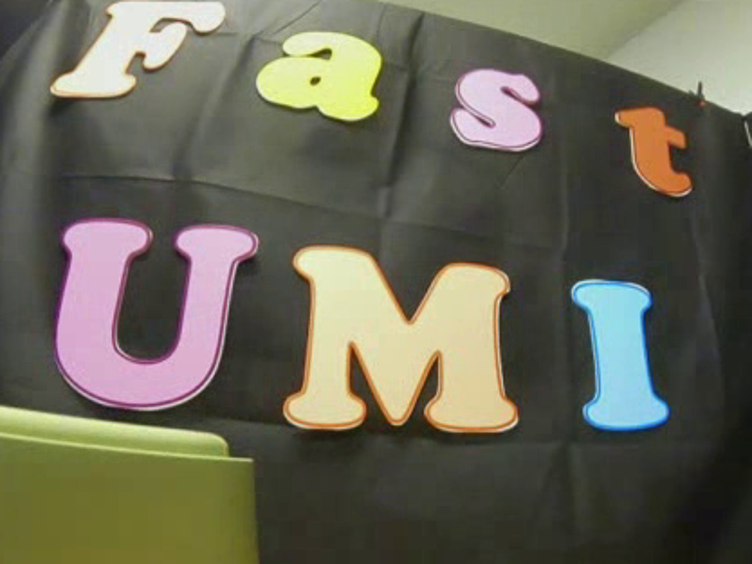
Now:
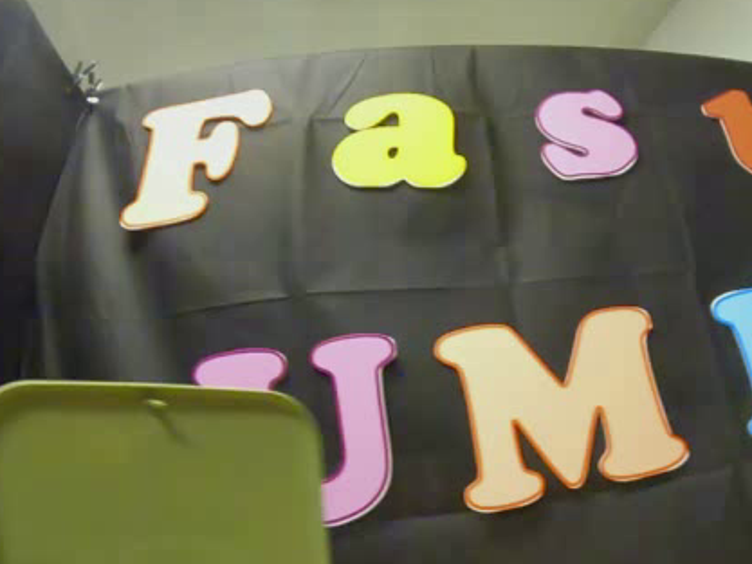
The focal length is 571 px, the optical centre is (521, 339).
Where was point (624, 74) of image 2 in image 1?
[553, 69]
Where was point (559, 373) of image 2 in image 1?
[408, 311]
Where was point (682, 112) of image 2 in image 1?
[595, 114]
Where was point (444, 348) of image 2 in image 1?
[303, 260]
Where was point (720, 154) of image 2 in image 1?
[620, 158]
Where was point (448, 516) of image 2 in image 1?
[263, 425]
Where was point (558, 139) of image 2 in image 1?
[470, 107]
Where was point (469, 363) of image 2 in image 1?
[323, 279]
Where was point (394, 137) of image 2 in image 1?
[320, 69]
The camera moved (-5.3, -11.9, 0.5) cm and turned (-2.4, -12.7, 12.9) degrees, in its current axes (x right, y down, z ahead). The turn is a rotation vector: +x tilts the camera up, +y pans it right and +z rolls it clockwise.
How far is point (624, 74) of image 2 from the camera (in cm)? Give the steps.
Same point in image 1: (553, 69)
Lens distortion: too large to triangulate
Depth ≈ 109.9 cm
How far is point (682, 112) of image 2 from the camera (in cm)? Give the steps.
Same point in image 1: (595, 114)
Lens distortion: too large to triangulate
Depth ≈ 107.6 cm
